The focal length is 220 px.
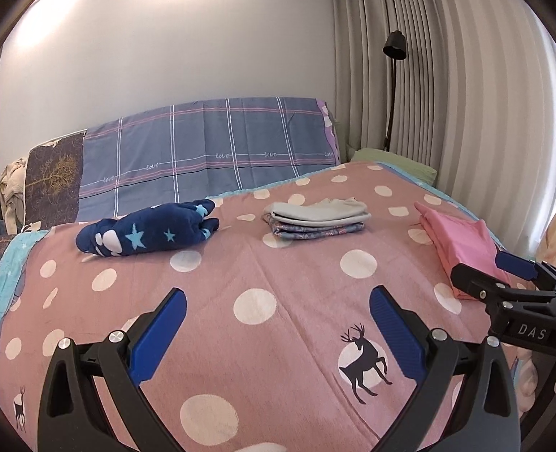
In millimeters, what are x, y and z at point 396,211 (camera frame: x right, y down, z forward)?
(356, -42, 601)

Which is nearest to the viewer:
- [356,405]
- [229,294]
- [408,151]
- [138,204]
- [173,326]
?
[173,326]

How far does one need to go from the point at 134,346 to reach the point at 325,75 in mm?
1760

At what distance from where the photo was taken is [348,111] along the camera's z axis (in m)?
1.399

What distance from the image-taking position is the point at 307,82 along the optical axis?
130.4cm

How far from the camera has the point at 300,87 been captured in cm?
129.6

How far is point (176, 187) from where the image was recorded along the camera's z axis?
93.4 centimetres

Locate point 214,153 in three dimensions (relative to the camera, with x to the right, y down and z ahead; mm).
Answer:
(-308, -354, 1013)

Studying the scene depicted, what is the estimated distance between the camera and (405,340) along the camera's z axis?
0.070m

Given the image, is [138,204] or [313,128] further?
[313,128]

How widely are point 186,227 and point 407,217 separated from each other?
1.879ft

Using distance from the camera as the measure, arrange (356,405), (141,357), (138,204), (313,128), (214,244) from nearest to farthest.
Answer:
(141,357) < (356,405) < (214,244) < (138,204) < (313,128)

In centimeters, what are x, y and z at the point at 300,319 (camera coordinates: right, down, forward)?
(3.2, 13.4, 29.8)

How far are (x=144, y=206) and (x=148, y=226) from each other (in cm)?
57.4

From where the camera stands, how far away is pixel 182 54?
3.040ft

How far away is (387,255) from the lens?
39.1 centimetres

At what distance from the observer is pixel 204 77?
103.9cm

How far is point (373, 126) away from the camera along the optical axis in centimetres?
123.9

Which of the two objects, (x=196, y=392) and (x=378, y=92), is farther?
(x=378, y=92)

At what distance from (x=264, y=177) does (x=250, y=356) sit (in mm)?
930

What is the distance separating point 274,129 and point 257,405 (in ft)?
3.922

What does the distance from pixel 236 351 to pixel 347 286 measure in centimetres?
20.5

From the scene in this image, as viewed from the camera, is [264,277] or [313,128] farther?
[313,128]
